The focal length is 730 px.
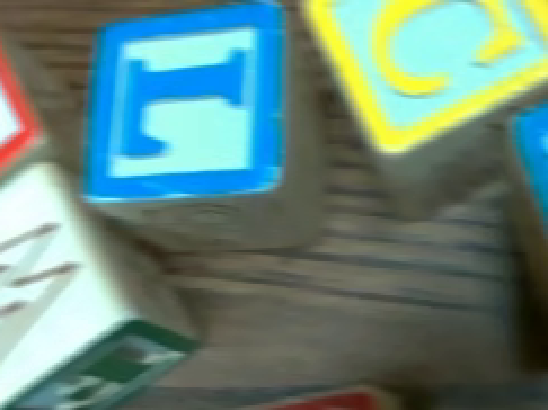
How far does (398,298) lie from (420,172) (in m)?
0.026

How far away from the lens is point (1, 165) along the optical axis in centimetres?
11.5

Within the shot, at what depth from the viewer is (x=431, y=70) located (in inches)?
3.94

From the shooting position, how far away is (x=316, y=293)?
126 millimetres

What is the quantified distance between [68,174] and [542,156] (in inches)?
2.76

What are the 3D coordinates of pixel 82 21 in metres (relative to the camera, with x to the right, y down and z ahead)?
(-0.041, -0.039, 0.160)

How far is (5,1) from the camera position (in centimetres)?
16.8

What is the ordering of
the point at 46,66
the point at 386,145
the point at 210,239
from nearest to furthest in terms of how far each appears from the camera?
1. the point at 386,145
2. the point at 210,239
3. the point at 46,66

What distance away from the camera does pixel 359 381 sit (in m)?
0.120

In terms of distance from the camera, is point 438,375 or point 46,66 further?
point 46,66

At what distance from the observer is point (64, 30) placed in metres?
0.160

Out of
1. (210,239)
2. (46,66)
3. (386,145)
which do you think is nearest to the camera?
(386,145)

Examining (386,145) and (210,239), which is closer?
(386,145)

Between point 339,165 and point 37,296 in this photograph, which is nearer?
point 37,296

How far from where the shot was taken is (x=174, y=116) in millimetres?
110

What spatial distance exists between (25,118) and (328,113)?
0.052m

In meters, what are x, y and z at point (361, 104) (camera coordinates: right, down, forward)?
(0.012, -0.014, 0.102)

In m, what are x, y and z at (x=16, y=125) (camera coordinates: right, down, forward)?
(-0.041, -0.013, 0.117)

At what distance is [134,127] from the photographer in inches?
4.37

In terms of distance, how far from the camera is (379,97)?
101mm

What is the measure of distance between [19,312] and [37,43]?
0.248 feet

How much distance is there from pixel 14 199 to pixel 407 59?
0.203 feet
